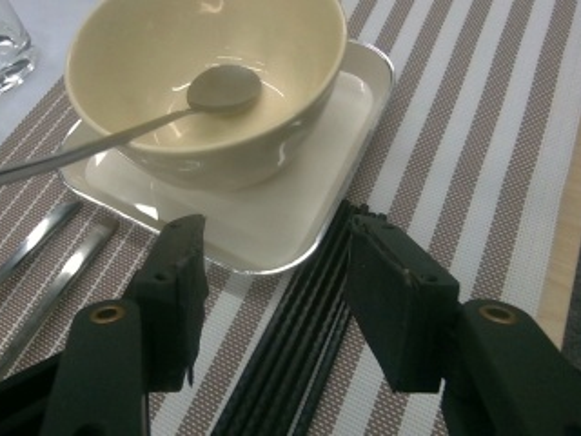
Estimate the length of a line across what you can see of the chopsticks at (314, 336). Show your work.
Actual size ≈ 3.1 cm
Endpoints: (274, 315), (338, 349)
Size in the image = √((338 - 274)² + (349 - 315)²) = 72 px
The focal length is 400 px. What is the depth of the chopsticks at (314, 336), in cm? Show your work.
Distance = focal length × actual size / size in the image = 400 × 3.1 / 72 = 17.2 cm
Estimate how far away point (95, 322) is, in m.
0.067
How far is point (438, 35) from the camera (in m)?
0.244
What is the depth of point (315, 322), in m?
0.174
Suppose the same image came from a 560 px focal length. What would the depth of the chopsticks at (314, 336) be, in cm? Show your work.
Distance = focal length × actual size / size in the image = 560 × 3.1 / 72 = 24.1 cm
